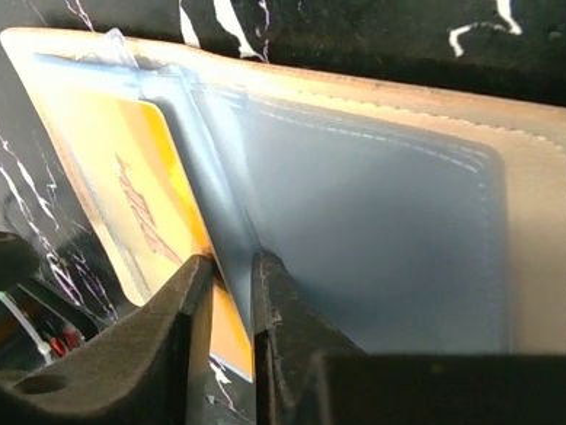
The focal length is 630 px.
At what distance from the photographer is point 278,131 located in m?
0.11

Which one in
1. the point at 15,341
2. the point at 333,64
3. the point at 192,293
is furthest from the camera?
the point at 15,341

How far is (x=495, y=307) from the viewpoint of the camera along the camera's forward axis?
97 mm

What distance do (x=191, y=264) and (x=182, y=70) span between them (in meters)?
0.04

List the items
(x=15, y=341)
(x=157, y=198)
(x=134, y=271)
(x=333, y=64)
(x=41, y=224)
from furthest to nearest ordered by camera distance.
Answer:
(x=15, y=341), (x=41, y=224), (x=134, y=271), (x=157, y=198), (x=333, y=64)

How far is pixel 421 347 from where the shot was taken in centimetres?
11.8

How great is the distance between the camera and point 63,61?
153mm

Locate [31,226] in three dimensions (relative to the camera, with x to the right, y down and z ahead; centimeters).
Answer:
(-12.8, 0.7, 31.5)

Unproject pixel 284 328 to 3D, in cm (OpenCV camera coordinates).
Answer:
(0.0, 1.7, 9.6)

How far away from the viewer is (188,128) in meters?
0.13

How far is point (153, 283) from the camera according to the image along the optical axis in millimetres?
192

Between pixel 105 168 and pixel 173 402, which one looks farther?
pixel 105 168

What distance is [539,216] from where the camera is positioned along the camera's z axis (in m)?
0.08

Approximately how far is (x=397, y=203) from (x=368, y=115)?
0.01 m

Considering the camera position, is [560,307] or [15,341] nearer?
[560,307]

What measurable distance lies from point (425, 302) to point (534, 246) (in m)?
0.03

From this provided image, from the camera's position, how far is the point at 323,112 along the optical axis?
10.0cm

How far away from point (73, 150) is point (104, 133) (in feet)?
0.10

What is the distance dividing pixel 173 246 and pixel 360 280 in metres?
0.06

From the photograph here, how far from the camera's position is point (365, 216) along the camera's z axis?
0.352ft

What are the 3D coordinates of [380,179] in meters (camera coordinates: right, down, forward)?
(0.015, -0.005, 0.100)

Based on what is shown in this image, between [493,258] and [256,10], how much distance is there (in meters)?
0.06

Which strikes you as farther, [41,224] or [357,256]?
[41,224]
